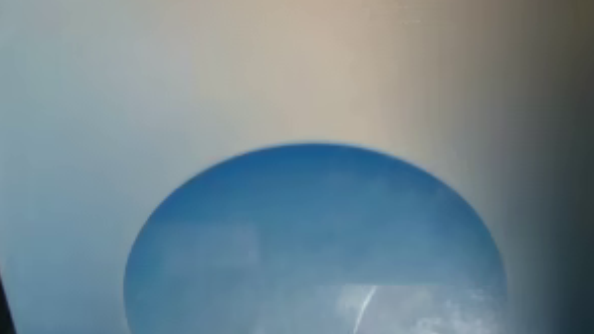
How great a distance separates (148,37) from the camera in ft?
0.208

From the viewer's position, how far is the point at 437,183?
68 millimetres

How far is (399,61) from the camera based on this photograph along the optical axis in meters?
0.063

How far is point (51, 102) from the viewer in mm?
66

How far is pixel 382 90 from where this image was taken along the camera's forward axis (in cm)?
6.5

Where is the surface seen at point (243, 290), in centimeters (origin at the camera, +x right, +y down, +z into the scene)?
(-0.6, 1.4, 7.5)

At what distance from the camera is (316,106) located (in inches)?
2.58

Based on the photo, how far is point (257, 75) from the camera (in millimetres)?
65

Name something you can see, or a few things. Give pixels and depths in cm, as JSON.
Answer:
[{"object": "phone", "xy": [314, 136], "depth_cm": 6.7}]

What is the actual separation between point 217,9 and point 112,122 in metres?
0.016

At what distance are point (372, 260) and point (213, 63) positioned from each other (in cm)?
2.8

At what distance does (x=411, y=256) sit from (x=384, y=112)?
0.017 metres

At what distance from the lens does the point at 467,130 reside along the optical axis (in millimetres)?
66

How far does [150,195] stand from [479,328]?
0.133 feet

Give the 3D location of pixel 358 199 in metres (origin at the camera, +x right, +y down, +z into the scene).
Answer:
(0.007, 0.003, 0.070)
